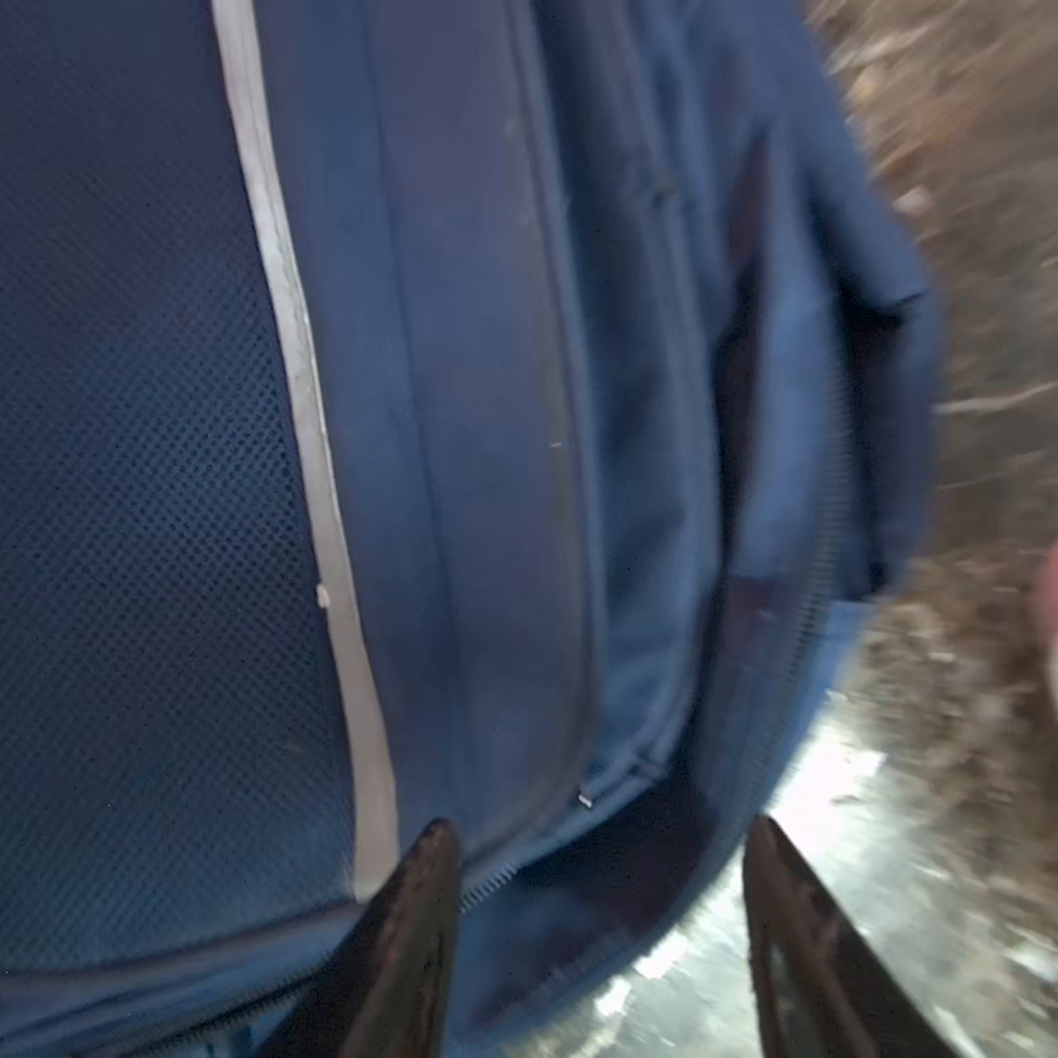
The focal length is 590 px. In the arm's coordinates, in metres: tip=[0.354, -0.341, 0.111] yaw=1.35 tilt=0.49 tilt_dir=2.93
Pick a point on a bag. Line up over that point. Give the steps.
Bag: at (351, 368)
Going straight down, the gripper lands at: (593, 769)
Offset right in the picture ≈ -0.049 m
Offset up in the picture ≈ 0.079 m
Picture right, in the arm's axes = (cos(yaw), sin(yaw)) = (cos(1.35), sin(1.35)) = (0.219, 0.976)
Picture up, in the arm's axes = (-sin(yaw), cos(yaw)) = (-0.976, 0.219)
Move = offset right × picture right + offset up × picture up = -0.049 × (0.219, 0.976) + 0.079 × (-0.976, 0.219) = (-0.088, -0.031) m
Target = tip + move = (0.354, -0.341) + (-0.088, -0.031) = (0.266, -0.372) m
Length of the move = √((-0.088)² + (-0.031)²) = 0.093 m
Lined up to begin with (within 0.02 m)? 0.093 ≥ 0.02, so no
